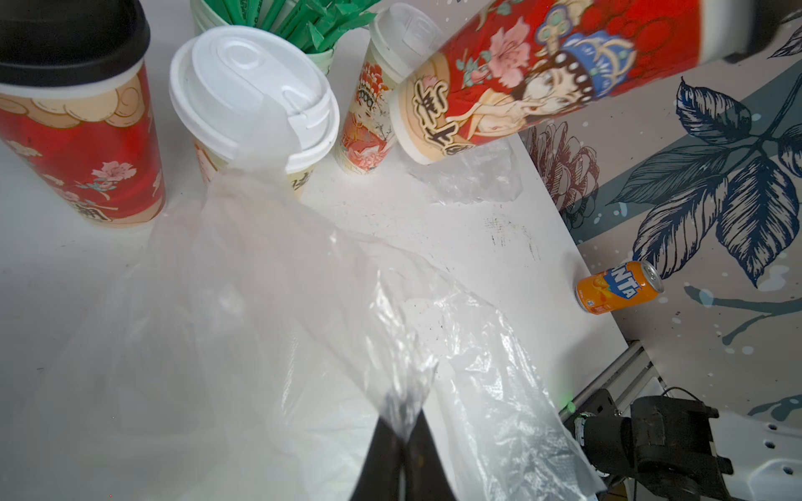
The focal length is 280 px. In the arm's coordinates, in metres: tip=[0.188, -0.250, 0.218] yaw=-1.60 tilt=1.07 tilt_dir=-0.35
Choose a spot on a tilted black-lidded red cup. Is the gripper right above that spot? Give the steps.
Tilted black-lidded red cup: pixel (500, 86)
Where the gripper would land: (285, 411)
Gap right in the picture ≈ 0.043 m
Gap up in the picture ≈ 0.145 m
Picture right, in the arm's axes = (cos(yaw), sin(yaw)) = (cos(-1.60), sin(-1.60)) = (-0.029, -1.000)
Picture up, in the arm's axes = (-sin(yaw), cos(yaw)) = (1.000, -0.029)
Move = gap right × picture right + gap up × picture up = 0.043 × (-0.029, -1.000) + 0.145 × (1.000, -0.029) = (0.144, -0.047) m
Goal = tip + move = (0.188, -0.250) + (0.144, -0.047) = (0.332, -0.297) m
Length of the move = √(0.144² + (-0.047)²) = 0.151 m
Lined up (within 0.02 m)? 0.151 ≥ 0.02, so no
